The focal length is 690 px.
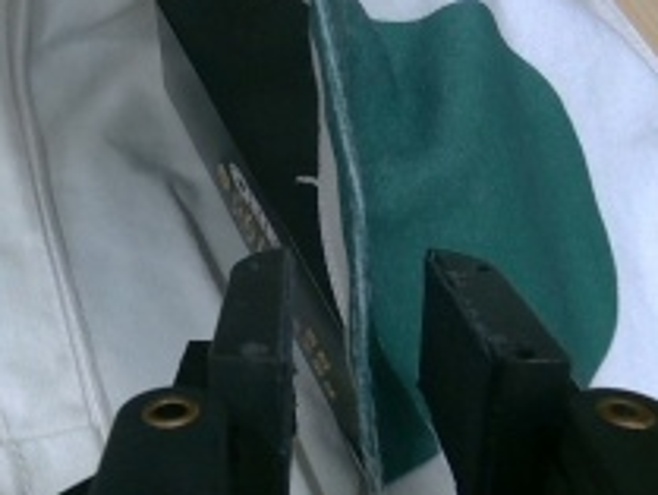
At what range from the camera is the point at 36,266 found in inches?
8.35

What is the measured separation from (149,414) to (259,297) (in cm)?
2.4

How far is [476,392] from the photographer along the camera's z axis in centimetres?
8.0

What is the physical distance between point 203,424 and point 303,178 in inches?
5.67

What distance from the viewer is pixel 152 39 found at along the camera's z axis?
0.27 m

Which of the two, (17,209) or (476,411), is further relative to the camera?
(17,209)

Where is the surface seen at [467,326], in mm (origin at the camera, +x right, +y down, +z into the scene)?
(17, 10, 84)

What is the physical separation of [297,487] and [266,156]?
0.10 meters

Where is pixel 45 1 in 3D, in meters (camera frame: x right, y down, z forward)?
(-0.108, -0.093, 0.256)

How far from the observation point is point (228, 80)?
0.700ft

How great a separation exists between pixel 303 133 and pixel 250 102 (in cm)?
1.9

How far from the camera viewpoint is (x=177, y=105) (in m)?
0.26

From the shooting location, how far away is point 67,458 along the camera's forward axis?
18.6 centimetres

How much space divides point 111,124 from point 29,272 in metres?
0.07

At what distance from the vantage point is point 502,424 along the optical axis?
77 millimetres

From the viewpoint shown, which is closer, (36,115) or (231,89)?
(231,89)

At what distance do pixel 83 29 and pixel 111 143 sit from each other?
0.05 m

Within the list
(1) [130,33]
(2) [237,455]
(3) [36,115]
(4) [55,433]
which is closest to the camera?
(2) [237,455]

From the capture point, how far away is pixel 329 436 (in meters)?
0.23

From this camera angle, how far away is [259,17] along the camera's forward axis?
224 millimetres

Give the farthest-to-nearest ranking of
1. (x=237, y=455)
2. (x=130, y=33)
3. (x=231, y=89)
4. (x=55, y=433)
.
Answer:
(x=130, y=33), (x=231, y=89), (x=55, y=433), (x=237, y=455)

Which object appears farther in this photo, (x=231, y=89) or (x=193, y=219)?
(x=193, y=219)

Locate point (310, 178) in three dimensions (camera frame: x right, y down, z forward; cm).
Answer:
(-0.6, -2.1, 20.7)
